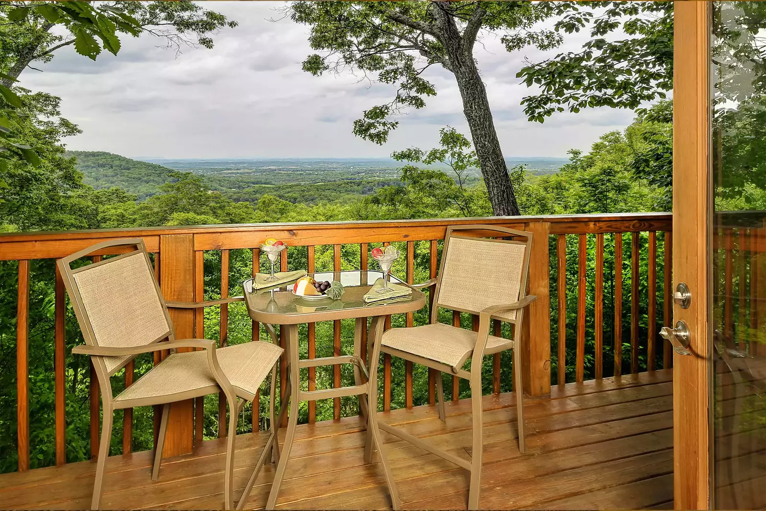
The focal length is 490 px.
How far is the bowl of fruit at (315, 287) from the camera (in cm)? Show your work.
Edge pixels: (293, 285), (343, 293)
True size ≈ 21.6 cm
Size in the image = √((343 - 293)² + (293 - 285)²) = 51 px
Depth = focal length · true size / size in the image = 490 · 21.6 / 51 = 207.5 cm
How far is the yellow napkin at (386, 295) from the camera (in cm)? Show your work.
Edge pixels: (362, 296), (412, 292)
True size ≈ 20.5 cm
Size in the image = √((412 - 362)² + (296 - 292)²) = 50 px
Depth = focal length · true size / size in the image = 490 · 20.5 / 50 = 200.9 cm
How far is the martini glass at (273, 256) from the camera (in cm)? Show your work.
Edge pixels: (279, 240), (266, 280)
True size ≈ 19.4 cm
Size in the image = √((279 - 266)² + (280 - 240)²) = 42 px
Depth = focal length · true size / size in the image = 490 · 19.4 / 42 = 226.3 cm
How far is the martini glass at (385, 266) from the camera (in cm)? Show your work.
Edge pixels: (377, 247), (385, 292)
True size ≈ 20.9 cm
Size in the image = √((385 - 377)² + (292 - 247)²) = 46 px
Depth = focal length · true size / size in the image = 490 · 20.9 / 46 = 222.6 cm
